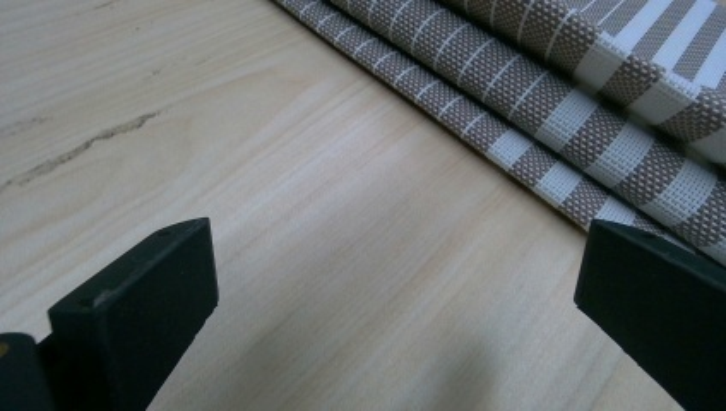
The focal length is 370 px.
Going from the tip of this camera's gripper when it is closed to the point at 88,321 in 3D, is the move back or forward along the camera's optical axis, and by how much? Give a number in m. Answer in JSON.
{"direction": "back", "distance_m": 0.061}

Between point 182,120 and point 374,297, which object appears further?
point 182,120

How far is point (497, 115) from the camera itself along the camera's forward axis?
0.161m

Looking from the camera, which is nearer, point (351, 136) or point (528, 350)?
point (528, 350)

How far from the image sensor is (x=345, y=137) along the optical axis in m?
0.159

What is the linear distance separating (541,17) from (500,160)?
52 mm

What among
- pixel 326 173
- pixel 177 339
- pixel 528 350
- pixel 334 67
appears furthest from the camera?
pixel 334 67

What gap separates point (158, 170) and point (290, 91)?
6.5cm

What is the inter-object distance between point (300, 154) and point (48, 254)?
91 millimetres

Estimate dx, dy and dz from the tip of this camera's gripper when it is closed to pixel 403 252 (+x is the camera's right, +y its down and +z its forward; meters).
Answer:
(0.005, 0.009, 0.021)

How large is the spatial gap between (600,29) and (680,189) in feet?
0.201

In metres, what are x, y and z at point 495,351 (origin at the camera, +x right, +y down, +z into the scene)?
(0.043, 0.048, 0.120)

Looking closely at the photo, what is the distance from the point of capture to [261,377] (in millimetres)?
110

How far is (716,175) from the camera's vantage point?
4.99 inches

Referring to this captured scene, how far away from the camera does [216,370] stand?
0.109m

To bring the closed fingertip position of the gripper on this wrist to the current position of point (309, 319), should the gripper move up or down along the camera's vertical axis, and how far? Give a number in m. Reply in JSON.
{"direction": "down", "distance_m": 0.029}

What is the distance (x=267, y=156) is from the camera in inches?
5.89

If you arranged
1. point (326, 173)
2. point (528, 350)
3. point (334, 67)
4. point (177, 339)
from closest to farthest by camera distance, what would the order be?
point (177, 339) → point (528, 350) → point (326, 173) → point (334, 67)

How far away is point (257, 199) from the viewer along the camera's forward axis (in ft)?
0.457

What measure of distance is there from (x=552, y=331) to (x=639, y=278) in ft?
0.205

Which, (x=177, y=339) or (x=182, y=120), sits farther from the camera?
(x=182, y=120)

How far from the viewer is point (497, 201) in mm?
151

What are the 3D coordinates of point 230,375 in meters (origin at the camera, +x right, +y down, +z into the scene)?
(-0.039, 0.050, 0.109)

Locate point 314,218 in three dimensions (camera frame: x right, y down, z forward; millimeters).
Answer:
(-18, 5, 138)

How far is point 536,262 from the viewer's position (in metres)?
0.138

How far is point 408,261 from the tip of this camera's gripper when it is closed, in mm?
24

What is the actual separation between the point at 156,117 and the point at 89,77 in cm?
3.9
